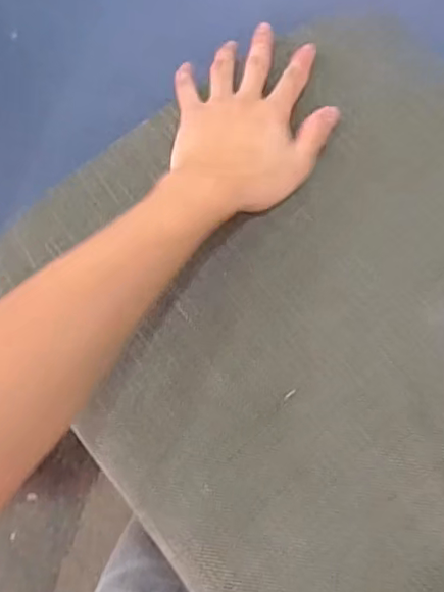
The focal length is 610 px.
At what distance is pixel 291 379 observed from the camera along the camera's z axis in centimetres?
43.4

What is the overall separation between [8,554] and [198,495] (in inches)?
33.93

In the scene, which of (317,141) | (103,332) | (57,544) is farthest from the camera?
(57,544)

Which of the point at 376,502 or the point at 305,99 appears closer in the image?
the point at 376,502

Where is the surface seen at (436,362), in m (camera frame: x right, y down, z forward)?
(0.152, 0.047, 0.426)

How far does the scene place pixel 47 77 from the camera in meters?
0.599

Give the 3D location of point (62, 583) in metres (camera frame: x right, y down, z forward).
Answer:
(-0.276, 0.501, 1.115)

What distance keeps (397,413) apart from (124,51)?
0.445 meters

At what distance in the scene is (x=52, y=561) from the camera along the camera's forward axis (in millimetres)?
1129

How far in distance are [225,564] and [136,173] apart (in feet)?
0.961

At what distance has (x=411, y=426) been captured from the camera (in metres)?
0.418

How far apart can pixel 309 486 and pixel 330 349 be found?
95 mm

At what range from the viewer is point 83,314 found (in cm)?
33.4

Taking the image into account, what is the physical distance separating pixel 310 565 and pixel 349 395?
11.2cm

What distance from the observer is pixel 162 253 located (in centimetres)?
38.1

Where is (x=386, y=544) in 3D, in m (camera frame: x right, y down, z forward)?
(0.107, 0.161, 0.399)

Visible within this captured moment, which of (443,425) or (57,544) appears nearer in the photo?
(443,425)

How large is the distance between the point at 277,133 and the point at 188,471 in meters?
0.255

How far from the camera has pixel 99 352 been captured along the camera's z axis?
1.128ft

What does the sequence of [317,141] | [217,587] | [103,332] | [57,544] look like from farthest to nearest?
[57,544], [317,141], [217,587], [103,332]

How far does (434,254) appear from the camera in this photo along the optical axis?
0.456 meters

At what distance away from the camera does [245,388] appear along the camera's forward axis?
0.433 meters

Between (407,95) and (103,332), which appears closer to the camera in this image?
(103,332)
